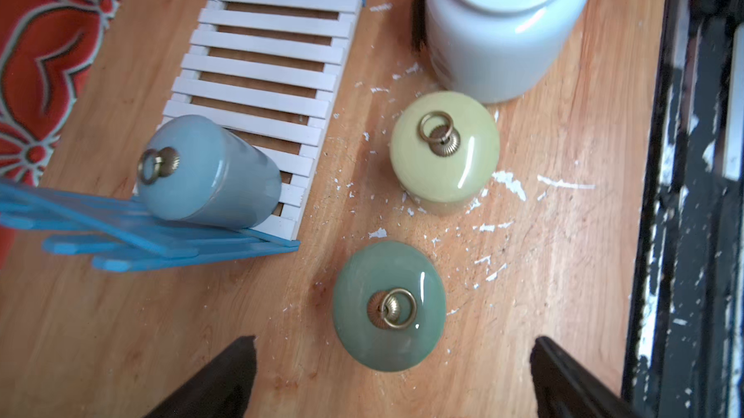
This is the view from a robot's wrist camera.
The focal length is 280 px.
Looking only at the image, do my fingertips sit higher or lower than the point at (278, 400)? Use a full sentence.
In the image, the fingertips appear higher than the point at (278, 400).
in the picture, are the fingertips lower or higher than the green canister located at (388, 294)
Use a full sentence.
The fingertips are lower in the picture.
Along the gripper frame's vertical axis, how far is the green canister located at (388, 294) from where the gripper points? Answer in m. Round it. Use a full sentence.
The gripper's vertical error to the green canister located at (388, 294), expressed in its own frame, is 0.05 m down.
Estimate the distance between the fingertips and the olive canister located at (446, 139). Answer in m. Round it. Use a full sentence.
The Euclidean distance from the gripper fingertips to the olive canister located at (446, 139) is 0.13 m.
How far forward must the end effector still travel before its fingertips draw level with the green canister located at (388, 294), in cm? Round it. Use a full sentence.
The along-axis distance from the fingertips to the green canister located at (388, 294) works out to 7 cm.
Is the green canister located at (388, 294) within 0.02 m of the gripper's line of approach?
no
